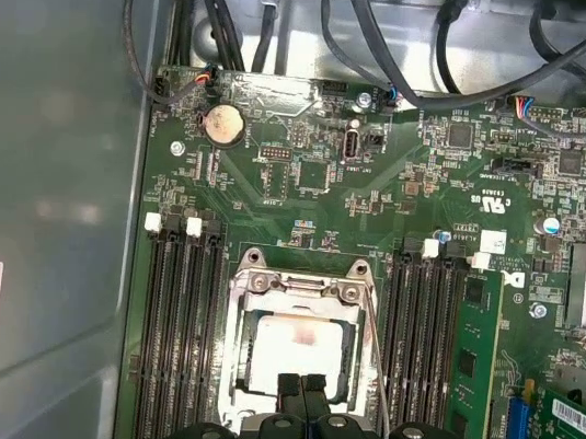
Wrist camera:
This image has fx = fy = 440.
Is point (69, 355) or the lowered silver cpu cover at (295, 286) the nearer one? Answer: Point (69, 355) sits closer.
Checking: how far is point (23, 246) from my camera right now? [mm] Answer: 132 mm or so.
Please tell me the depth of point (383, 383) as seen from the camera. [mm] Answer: That's 221 mm.
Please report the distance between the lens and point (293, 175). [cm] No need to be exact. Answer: Maybe 23 cm.
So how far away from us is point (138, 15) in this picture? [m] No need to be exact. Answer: Point (138, 15) sits about 0.20 m away.
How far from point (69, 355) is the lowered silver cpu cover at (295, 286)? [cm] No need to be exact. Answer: approx 11 cm
